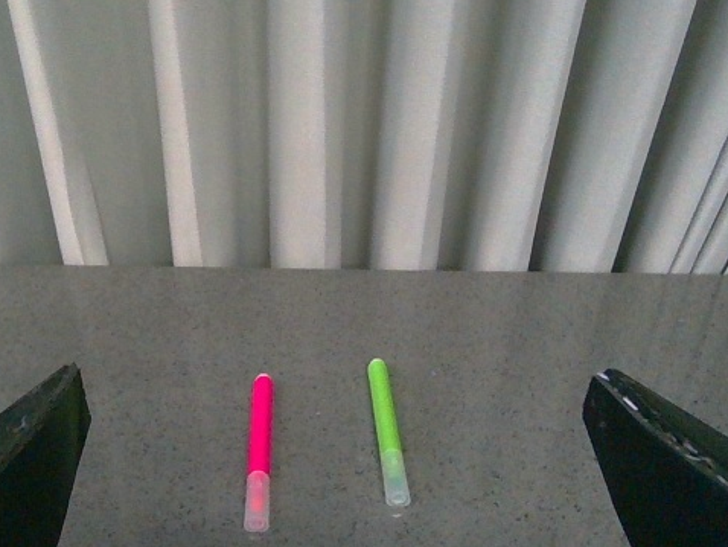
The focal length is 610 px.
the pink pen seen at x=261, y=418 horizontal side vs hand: Left.
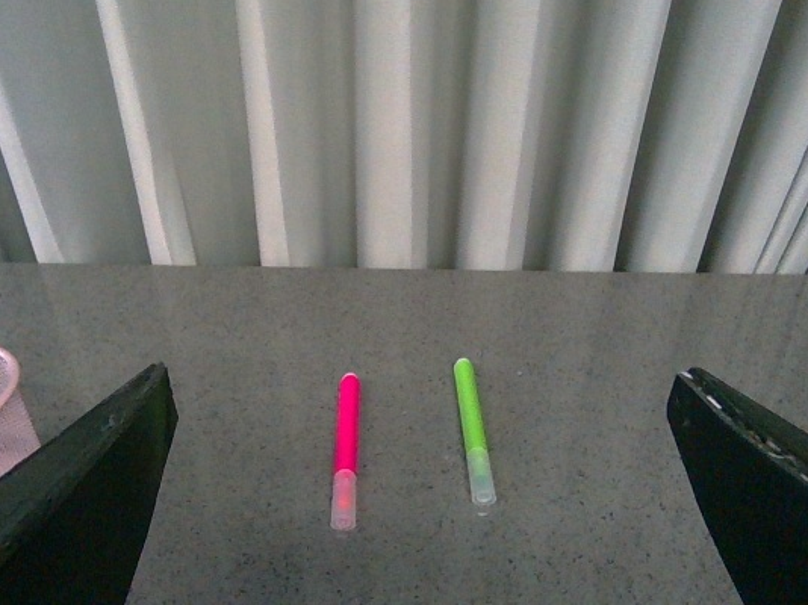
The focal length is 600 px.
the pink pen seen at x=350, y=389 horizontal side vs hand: Left.
